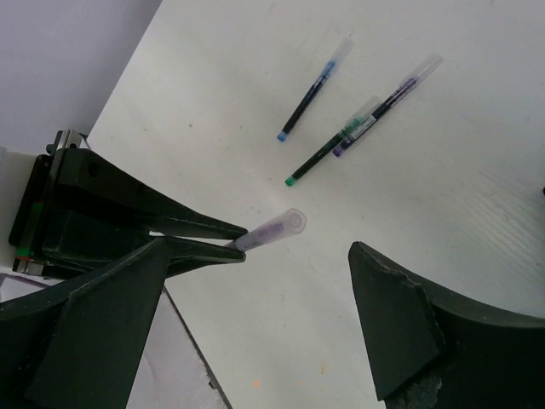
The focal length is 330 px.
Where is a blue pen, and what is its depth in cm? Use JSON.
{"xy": [339, 54], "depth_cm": 39.6}
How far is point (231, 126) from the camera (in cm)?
48.1
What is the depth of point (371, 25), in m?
0.377
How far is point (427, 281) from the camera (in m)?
0.096
